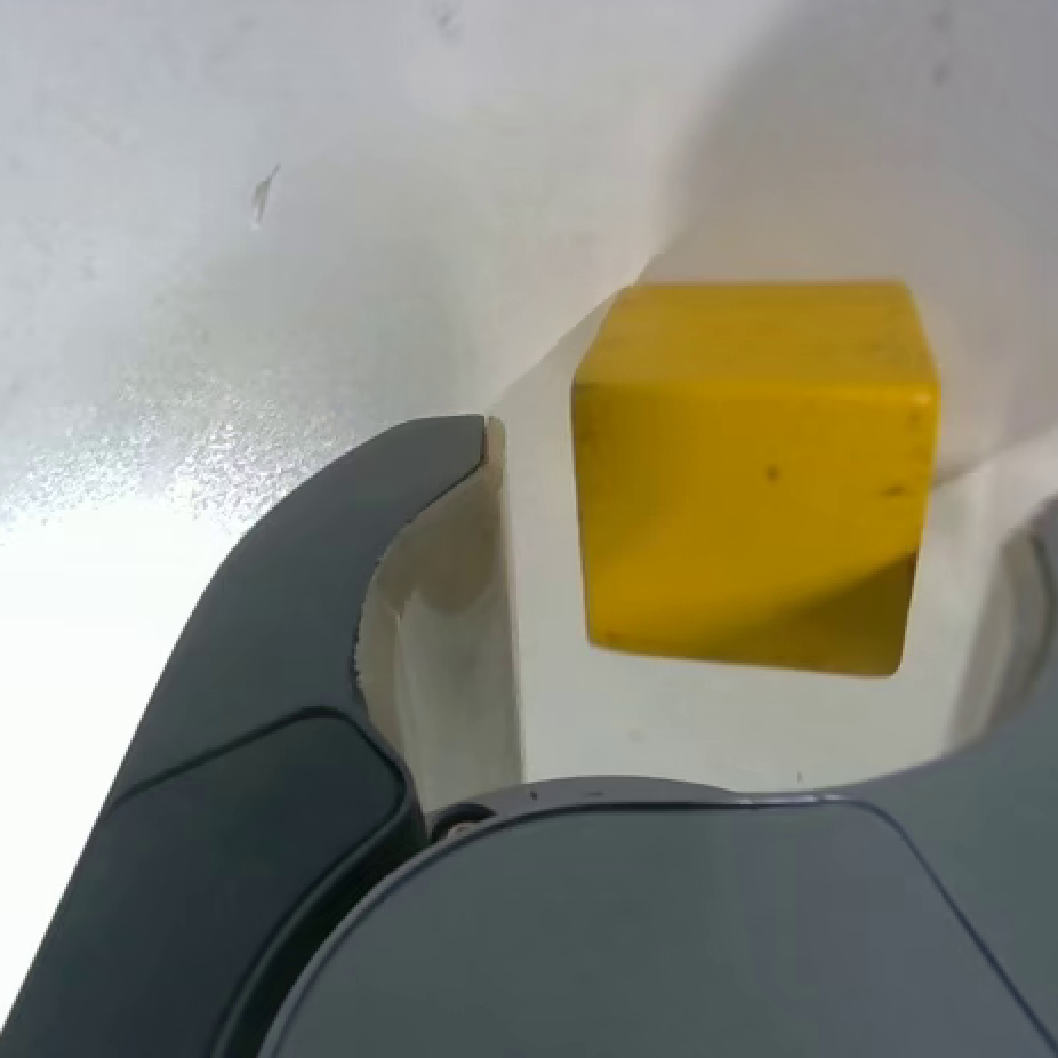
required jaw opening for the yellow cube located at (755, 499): 3.8 cm
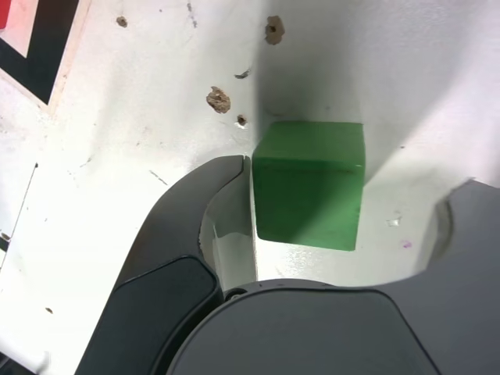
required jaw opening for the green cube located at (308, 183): 3.7 cm
